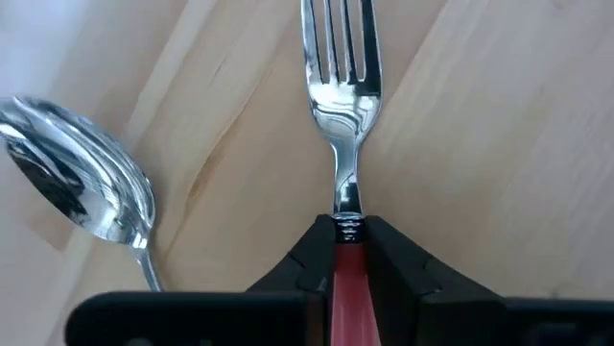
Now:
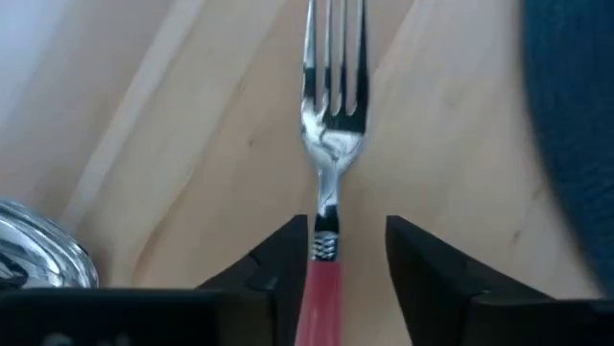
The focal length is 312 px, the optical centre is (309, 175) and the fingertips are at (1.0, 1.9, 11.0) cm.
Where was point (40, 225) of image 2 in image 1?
[95, 135]
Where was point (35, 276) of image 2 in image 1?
[92, 189]
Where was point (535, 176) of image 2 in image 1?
out of view
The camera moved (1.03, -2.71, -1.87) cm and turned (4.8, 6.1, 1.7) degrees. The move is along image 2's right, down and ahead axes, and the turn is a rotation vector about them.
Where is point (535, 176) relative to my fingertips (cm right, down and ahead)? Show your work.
In image 1: out of view, so can't triangulate
Estimated depth ≈ 11.4 cm
Right of the camera = (x − centre x) × depth ÷ focal length = (535 − 309) × 11.4 ÷ 312 = 8.3 cm
Down from the camera = (y − centre y) × depth ÷ focal length = (176 − 175) × 11.4 ÷ 312 = 0.0 cm
Offset = (right, down, depth) − fingertips = (8.3, 0.0, 11.4) − (1.0, 1.9, 11.0) = (7.3, -1.9, 0.4) cm
Is that point where the fingertips would close? no
